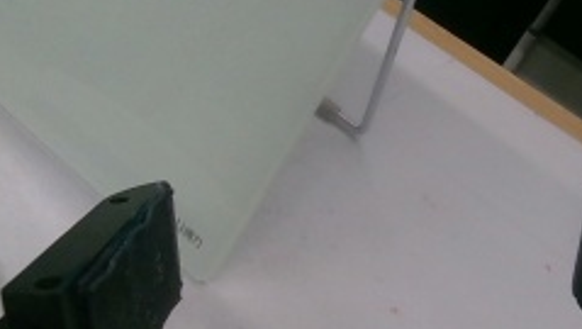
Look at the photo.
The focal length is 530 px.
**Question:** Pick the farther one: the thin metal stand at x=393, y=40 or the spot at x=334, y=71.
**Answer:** thin metal stand at x=393, y=40

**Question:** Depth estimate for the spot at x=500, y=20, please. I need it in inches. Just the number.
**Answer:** 60

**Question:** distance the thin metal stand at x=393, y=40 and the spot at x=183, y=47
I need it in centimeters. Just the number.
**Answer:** 10

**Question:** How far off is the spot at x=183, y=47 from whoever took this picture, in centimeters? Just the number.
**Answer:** 19

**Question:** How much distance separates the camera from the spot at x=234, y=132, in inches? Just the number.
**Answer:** 7

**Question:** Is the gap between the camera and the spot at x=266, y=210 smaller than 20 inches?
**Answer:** yes

